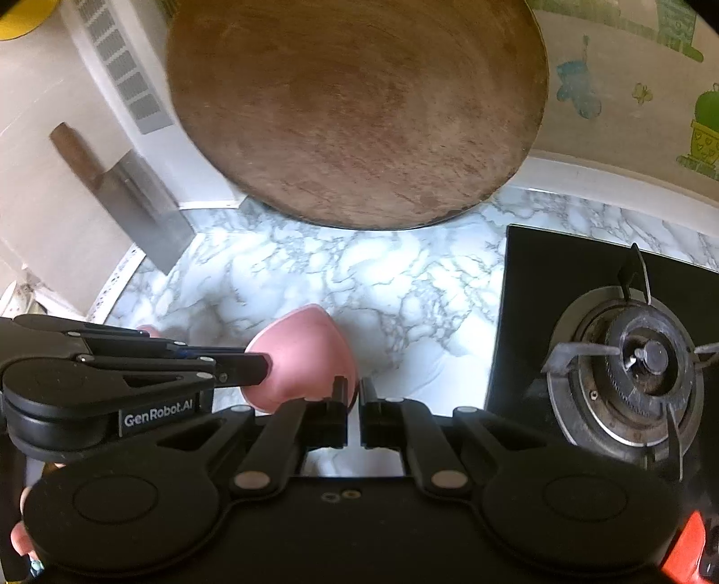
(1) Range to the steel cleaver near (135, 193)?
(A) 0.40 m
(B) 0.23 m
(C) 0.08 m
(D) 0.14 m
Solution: A
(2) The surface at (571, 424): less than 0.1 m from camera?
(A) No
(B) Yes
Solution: A
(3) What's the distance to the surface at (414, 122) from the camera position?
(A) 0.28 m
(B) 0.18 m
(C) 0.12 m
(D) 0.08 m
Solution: A
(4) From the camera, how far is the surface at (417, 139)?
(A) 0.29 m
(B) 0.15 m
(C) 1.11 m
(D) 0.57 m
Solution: A
